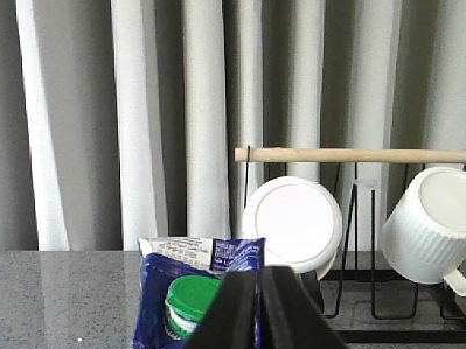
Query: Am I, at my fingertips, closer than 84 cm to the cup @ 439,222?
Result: yes
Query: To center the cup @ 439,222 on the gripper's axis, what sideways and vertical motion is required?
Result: right 15.0 cm, down 14.8 cm
